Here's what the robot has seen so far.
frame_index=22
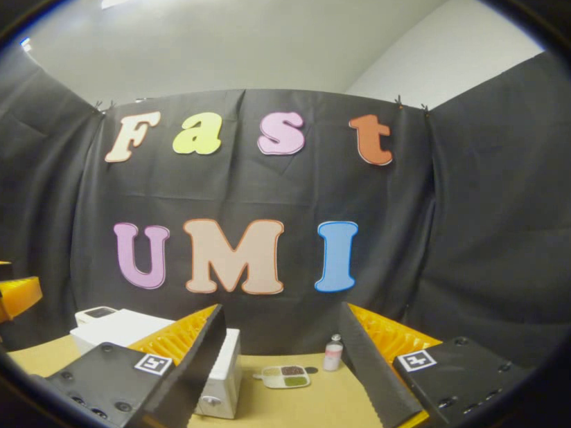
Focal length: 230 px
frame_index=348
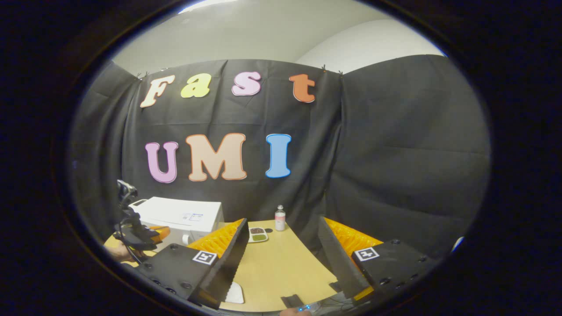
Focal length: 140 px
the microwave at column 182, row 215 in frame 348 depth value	17.3 inches.
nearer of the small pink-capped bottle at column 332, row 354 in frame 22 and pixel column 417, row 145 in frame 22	The small pink-capped bottle at column 332, row 354 in frame 22.
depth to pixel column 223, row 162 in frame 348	32.3 inches.
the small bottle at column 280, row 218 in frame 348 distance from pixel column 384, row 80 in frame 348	45.4 inches.
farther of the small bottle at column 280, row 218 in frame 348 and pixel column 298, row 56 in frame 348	Pixel column 298, row 56 in frame 348.
